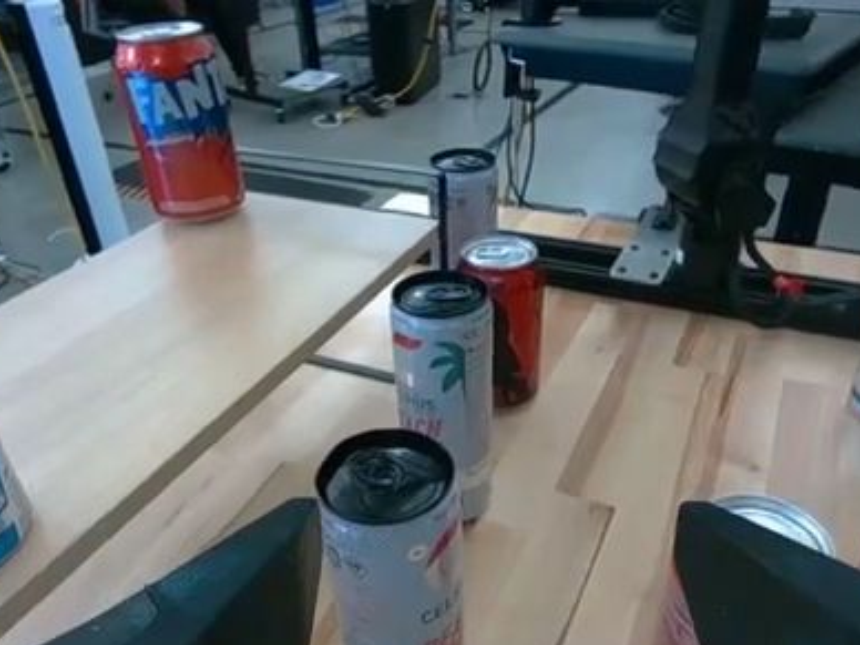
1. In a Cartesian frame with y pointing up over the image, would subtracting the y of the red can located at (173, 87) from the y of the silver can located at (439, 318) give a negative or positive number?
negative
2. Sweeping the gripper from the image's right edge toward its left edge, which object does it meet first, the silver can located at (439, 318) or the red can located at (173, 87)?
the silver can
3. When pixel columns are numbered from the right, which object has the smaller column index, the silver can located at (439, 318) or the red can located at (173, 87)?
the silver can
